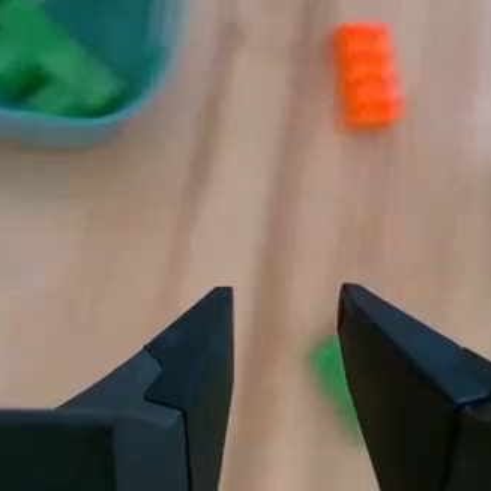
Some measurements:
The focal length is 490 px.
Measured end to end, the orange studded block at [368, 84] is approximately 2.8 inches.
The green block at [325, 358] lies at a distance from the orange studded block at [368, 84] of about 6.6 inches.
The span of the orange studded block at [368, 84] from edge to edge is 1.5 inches.
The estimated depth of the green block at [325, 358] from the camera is 10.9 inches.
